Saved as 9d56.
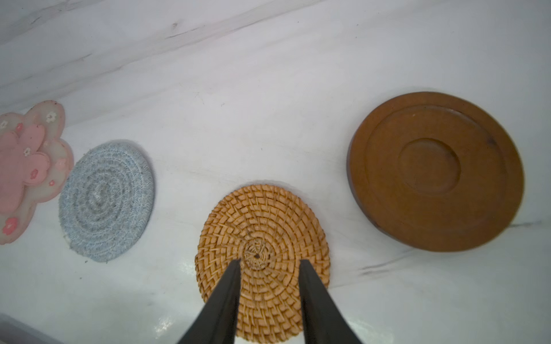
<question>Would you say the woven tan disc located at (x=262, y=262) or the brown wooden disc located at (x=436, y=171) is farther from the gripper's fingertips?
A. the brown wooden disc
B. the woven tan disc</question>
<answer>A</answer>
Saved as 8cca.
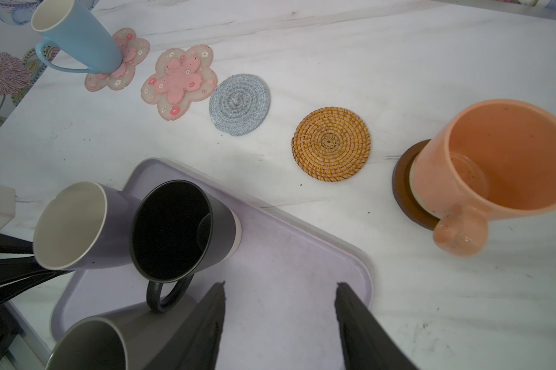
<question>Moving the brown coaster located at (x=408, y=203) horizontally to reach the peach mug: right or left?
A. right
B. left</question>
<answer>A</answer>
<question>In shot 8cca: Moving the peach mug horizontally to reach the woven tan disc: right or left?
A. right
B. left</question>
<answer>B</answer>
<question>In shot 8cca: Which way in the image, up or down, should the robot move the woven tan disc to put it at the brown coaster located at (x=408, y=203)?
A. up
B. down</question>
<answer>B</answer>
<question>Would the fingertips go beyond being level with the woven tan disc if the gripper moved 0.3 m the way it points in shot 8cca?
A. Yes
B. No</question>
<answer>A</answer>
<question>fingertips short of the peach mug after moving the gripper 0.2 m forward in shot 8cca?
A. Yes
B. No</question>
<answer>B</answer>
